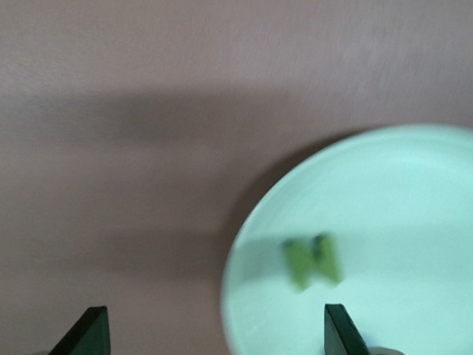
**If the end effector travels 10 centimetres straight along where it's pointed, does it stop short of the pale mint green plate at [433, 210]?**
nope

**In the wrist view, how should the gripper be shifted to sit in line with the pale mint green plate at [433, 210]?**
right: 12.4 centimetres, up: 3.3 centimetres

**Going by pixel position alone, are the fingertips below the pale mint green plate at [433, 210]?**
yep

